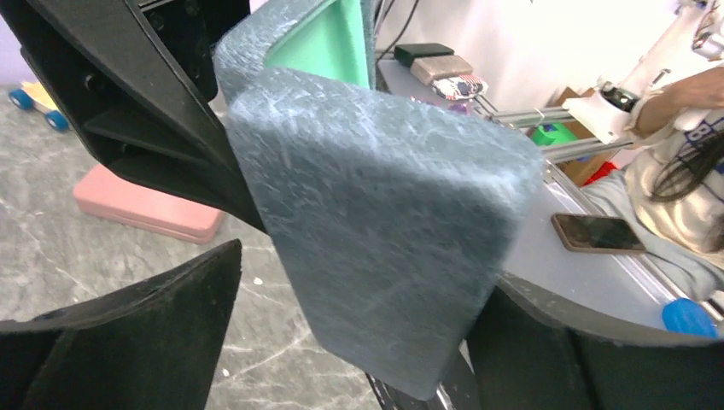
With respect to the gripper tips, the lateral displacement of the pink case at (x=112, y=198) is 286 millimetres left.
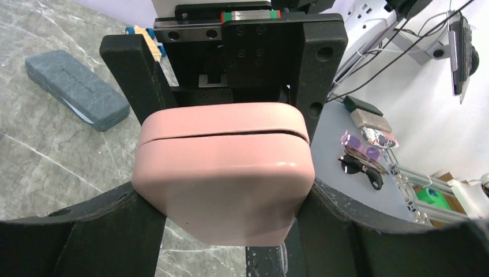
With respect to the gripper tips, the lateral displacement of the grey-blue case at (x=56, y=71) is 300 millimetres left.
